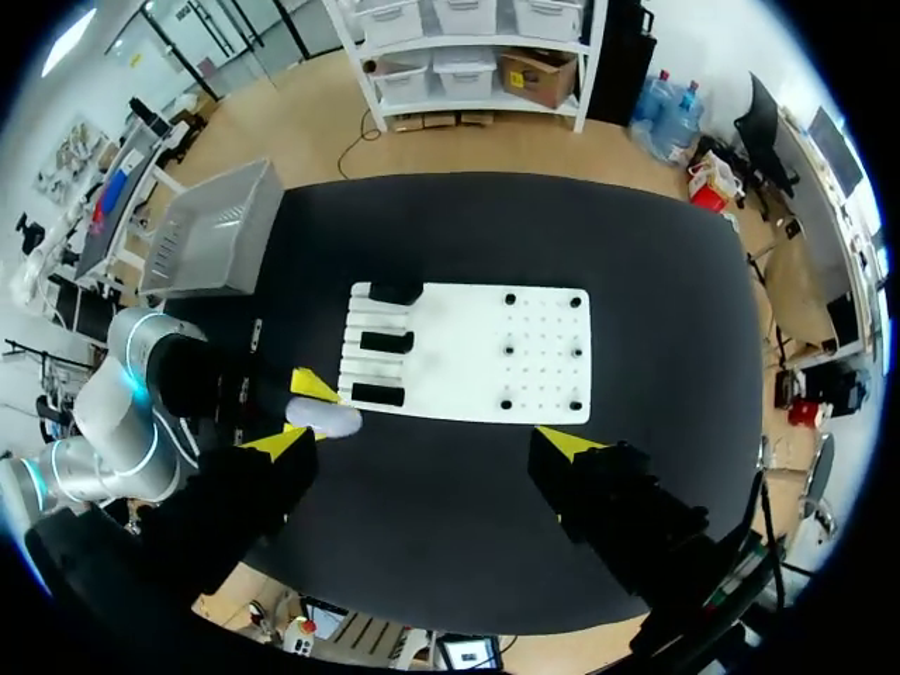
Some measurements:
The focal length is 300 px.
Would you mind estimating how wide the board is? I need it in centimetres. -> 15.8 centimeters
Work out how far the case is from the camera's viewpoint. I need it in centimetres. -> 18.9 centimeters
I'd like to know the distance between the case seen at (325, 411) and the board seen at (535, 353). I need it in centimetres. -> 23.0 centimeters
